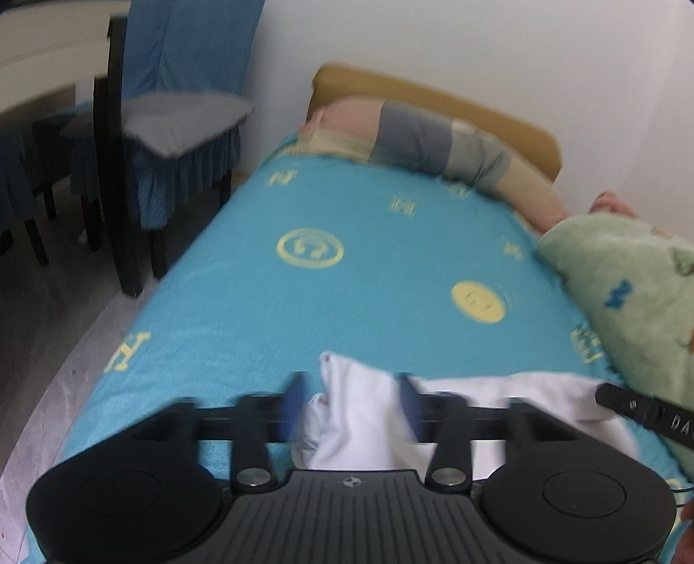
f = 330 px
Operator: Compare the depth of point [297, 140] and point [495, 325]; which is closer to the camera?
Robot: Point [495, 325].
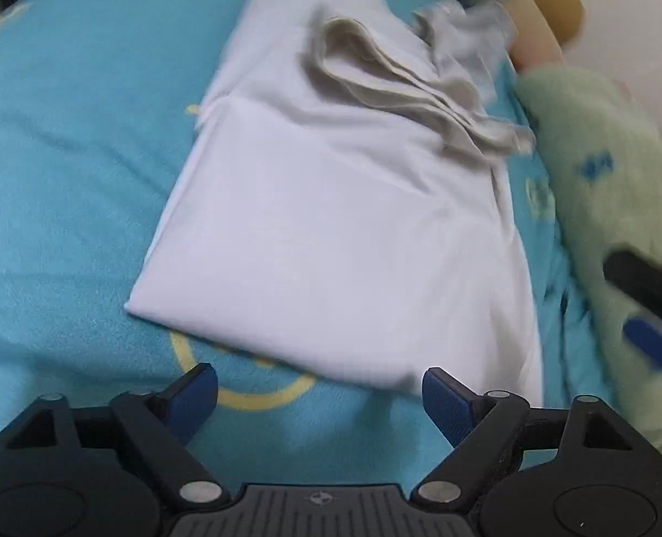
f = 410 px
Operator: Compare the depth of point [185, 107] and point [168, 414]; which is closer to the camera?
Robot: Point [168, 414].
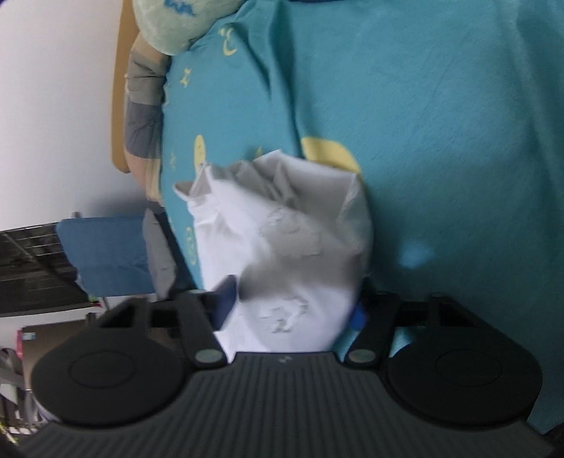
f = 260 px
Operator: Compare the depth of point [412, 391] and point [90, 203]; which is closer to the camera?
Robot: Point [412, 391].
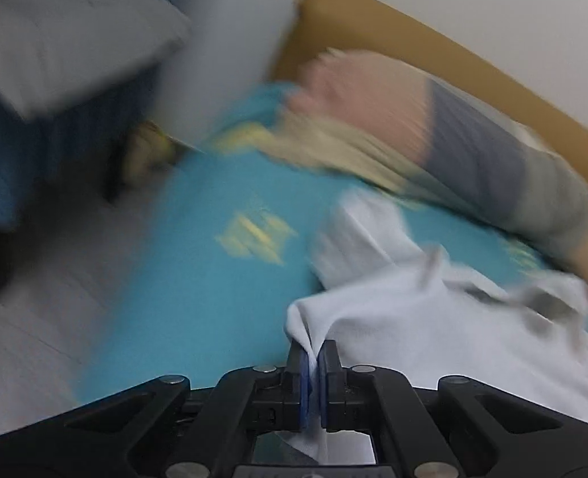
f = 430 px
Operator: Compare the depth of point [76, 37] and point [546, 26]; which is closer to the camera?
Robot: Point [76, 37].
